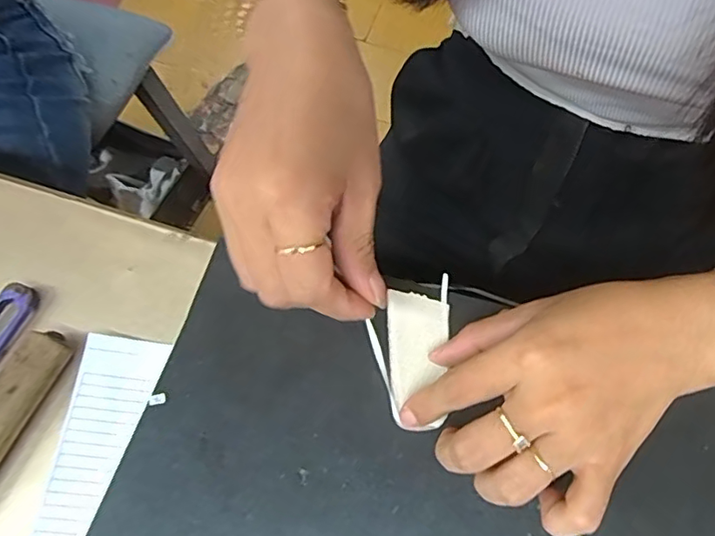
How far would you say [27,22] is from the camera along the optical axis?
1.944 ft

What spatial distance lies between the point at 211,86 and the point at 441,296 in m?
1.166

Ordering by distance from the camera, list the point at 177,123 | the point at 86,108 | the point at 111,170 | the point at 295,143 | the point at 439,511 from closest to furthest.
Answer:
the point at 295,143
the point at 439,511
the point at 86,108
the point at 177,123
the point at 111,170

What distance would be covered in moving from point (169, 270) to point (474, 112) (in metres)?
0.228

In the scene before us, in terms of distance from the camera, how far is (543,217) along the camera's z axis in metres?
0.365

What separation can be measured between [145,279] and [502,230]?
9.20 inches

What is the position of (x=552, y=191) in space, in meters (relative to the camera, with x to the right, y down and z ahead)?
(0.132, -0.052, 0.354)

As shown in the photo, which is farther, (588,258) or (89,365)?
(588,258)

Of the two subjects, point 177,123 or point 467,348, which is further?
point 177,123

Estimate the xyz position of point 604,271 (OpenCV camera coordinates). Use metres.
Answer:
(0.175, 0.003, 0.366)

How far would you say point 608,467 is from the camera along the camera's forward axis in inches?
8.70

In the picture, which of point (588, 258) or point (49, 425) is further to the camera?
point (588, 258)

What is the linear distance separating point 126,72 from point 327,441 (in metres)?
0.571

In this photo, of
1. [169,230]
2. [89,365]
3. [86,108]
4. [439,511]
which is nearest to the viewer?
[439,511]

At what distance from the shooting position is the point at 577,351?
221mm

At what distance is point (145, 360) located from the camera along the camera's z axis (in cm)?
33.2

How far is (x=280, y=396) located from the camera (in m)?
0.293

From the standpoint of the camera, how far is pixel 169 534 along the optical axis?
0.279 m

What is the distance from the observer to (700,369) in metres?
0.225

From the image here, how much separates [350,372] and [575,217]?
0.189 metres

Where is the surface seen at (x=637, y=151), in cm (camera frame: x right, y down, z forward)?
(18.3, -7.6, 33.3)

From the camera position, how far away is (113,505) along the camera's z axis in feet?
0.944

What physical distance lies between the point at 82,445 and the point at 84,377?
35mm
